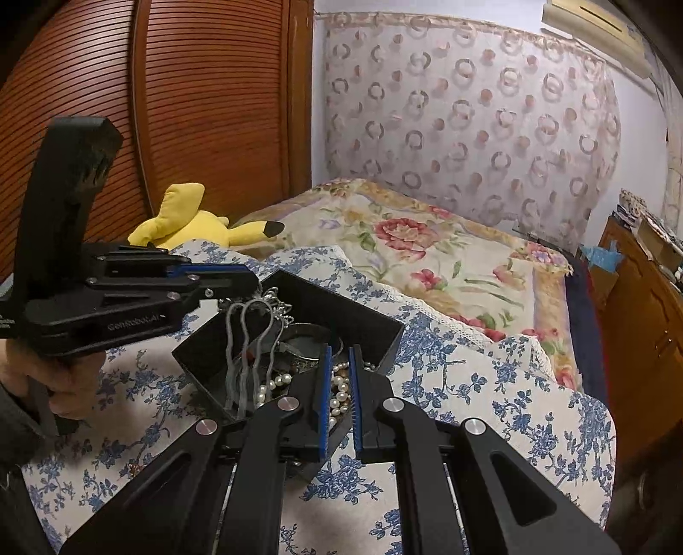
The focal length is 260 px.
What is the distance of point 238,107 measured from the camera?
82.2cm

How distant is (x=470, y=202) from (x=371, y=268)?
1.382 metres

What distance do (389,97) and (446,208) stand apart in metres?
0.959

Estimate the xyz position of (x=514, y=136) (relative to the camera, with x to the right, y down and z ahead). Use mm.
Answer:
(1175, -1023, 1259)

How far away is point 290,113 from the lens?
41.22 inches

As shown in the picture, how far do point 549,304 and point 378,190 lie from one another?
967mm

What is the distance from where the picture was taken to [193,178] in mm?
800

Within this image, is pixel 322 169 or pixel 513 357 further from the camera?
pixel 322 169

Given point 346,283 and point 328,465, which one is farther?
point 346,283

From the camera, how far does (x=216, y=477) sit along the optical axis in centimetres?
5.2

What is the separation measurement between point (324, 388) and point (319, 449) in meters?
0.027

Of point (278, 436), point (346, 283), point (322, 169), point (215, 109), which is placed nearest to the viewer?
point (278, 436)

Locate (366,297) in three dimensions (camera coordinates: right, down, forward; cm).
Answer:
(6.8, 2.3, 68.2)

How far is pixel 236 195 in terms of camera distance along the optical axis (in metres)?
1.025

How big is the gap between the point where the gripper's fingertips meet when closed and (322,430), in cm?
5.8

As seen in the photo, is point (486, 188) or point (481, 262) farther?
point (486, 188)

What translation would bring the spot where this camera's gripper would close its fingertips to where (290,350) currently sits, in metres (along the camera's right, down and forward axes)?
(-0.042, 0.015, 0.081)

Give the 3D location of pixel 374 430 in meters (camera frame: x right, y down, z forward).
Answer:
(0.010, 0.043, 0.072)

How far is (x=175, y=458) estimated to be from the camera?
0.161 ft

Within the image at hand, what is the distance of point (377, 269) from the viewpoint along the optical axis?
0.801m

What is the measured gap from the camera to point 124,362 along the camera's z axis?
20.9 cm

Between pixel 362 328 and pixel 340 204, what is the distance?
3.359 ft

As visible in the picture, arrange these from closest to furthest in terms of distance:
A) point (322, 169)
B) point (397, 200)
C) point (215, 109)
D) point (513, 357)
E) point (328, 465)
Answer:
point (328, 465) → point (513, 357) → point (215, 109) → point (397, 200) → point (322, 169)

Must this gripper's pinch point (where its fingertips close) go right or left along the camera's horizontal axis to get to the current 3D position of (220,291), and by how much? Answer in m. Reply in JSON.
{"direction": "left", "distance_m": 0.074}

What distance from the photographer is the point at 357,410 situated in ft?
0.263

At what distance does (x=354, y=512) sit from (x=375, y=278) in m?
0.668

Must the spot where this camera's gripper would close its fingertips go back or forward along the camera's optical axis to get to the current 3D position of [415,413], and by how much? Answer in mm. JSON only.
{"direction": "back", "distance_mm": 55}
